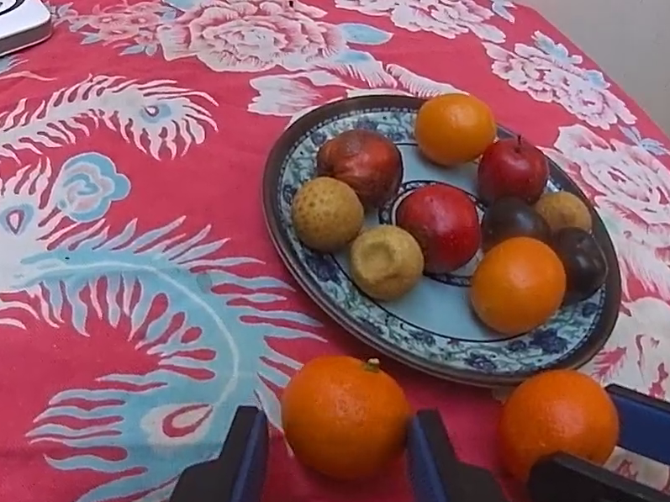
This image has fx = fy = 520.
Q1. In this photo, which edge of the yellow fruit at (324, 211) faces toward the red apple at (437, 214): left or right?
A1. right

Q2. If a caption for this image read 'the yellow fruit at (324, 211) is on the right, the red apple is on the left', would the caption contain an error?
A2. yes

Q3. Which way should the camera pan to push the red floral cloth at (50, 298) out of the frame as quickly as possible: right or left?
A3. right

